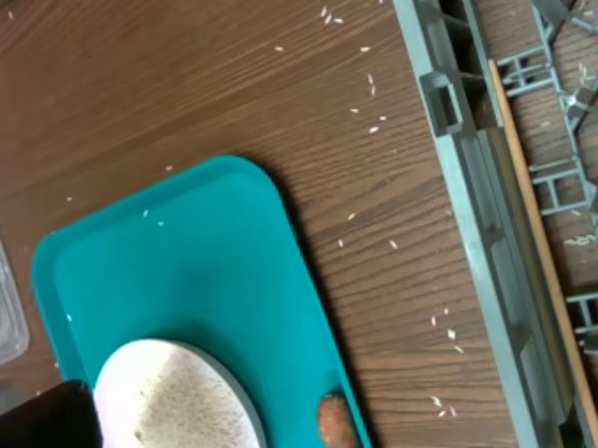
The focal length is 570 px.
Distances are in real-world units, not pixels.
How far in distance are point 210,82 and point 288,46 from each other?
0.07m

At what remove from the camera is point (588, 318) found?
12.32 inches

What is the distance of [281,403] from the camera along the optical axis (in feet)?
1.50

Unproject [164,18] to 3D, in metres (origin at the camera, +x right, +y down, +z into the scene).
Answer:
(-0.104, -0.163, 0.461)

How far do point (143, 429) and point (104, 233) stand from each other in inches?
7.01

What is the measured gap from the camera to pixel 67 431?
9.2 centimetres

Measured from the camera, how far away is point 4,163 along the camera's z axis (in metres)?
0.60

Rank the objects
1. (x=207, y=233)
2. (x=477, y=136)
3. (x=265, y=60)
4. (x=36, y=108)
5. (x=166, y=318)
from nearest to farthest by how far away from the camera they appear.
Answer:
(x=477, y=136) < (x=265, y=60) < (x=207, y=233) < (x=166, y=318) < (x=36, y=108)

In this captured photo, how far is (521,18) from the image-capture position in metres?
0.31

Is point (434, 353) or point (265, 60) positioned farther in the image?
point (265, 60)

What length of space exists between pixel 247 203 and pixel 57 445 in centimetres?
35.5

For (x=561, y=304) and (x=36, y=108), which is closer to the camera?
(x=561, y=304)

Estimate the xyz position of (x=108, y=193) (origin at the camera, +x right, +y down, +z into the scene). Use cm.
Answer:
(-16.5, -2.8, 52.7)

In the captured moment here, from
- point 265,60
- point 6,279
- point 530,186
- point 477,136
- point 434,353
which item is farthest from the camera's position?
point 6,279

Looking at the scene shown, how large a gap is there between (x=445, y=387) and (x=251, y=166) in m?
0.21

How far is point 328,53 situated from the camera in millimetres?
389

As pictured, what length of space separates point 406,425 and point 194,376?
18.6 centimetres

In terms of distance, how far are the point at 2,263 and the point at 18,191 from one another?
0.08 meters

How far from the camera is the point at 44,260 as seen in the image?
1.879 ft

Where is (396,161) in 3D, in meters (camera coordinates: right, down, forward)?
(0.065, -0.042, 0.375)

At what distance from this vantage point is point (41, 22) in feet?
1.77

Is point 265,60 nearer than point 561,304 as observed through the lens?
No

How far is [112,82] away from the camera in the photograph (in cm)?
50.3
